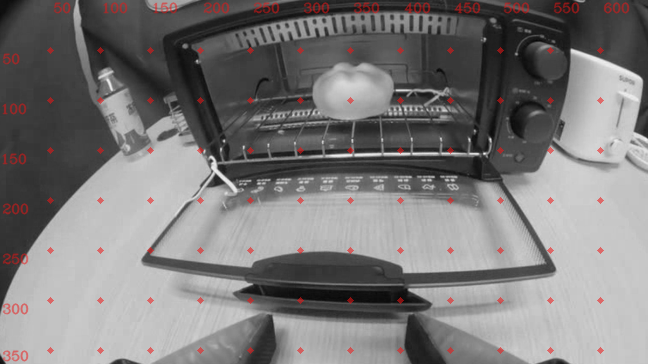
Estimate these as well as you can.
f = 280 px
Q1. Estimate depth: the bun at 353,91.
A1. 21 cm.

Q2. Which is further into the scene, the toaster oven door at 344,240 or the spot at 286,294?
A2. The toaster oven door at 344,240.

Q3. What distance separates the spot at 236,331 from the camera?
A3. 11 cm.

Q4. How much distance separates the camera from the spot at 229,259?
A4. 20 cm.

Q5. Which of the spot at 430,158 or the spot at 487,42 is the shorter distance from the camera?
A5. The spot at 487,42.

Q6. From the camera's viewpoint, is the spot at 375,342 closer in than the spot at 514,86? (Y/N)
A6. Y.

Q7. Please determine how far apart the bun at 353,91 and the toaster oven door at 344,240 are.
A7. 13 cm.

